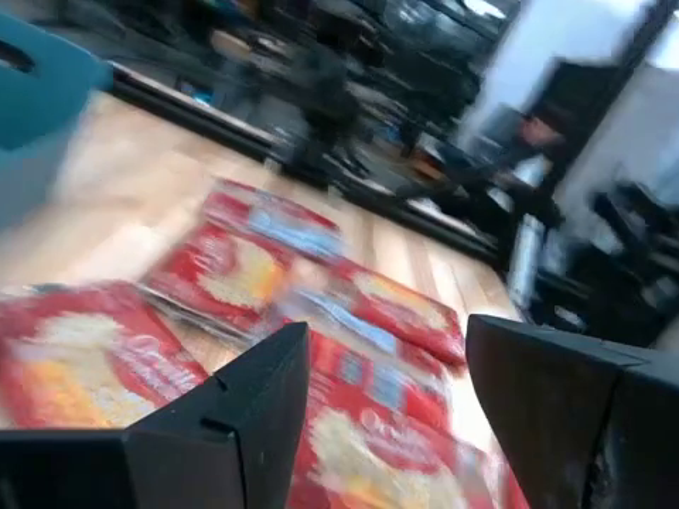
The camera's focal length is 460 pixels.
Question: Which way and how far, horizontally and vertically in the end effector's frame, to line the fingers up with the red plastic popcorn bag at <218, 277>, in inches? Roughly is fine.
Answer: left by 5; down by 4

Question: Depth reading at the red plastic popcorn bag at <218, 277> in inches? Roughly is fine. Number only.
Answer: 16

